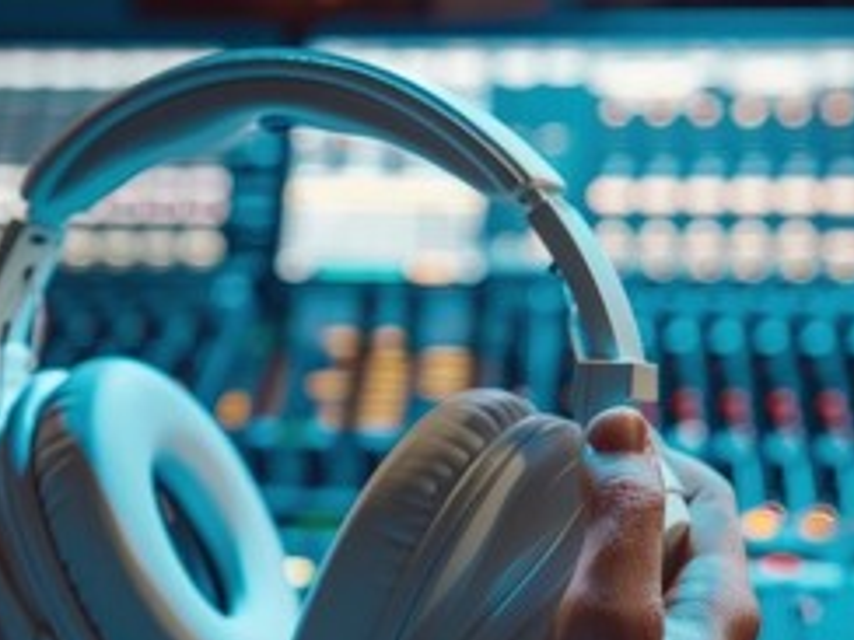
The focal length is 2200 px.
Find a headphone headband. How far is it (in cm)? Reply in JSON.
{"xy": [327, 106], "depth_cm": 54.2}
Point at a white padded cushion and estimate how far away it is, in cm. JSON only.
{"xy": [141, 554], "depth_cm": 55.6}
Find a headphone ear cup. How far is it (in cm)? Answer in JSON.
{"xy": [435, 603], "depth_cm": 51.0}
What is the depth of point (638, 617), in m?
0.464
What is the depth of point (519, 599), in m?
0.503
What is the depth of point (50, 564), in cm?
55.5
